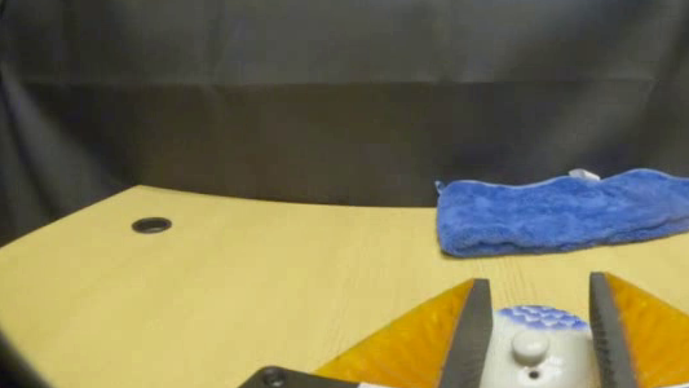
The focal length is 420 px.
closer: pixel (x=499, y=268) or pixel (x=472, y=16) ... Pixel (x=499, y=268)
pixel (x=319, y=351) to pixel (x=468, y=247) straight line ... 8.3 inches
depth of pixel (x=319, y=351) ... 11.3 inches
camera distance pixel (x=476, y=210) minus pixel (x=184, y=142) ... -5.9 inches
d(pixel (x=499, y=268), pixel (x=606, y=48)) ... 15.3 inches
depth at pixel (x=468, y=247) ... 16.4 inches
